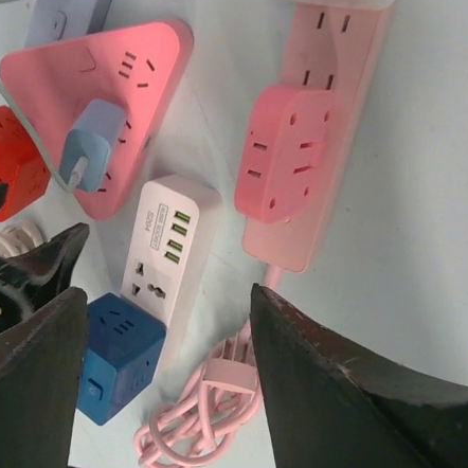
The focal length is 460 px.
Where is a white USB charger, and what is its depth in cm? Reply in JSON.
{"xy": [180, 207], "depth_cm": 30.6}
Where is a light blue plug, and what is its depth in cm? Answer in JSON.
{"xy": [92, 136], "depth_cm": 26.3}
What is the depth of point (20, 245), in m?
0.428
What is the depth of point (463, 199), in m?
0.237
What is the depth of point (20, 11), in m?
0.385
